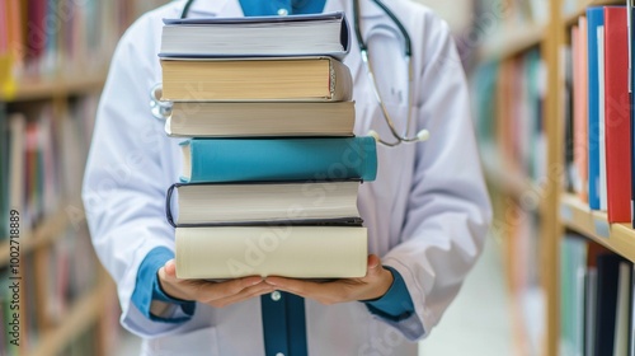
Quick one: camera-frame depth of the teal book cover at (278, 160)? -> 1.60 m
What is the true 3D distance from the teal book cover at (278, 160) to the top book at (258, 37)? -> 0.15 m
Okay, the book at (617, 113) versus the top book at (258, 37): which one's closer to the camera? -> the top book
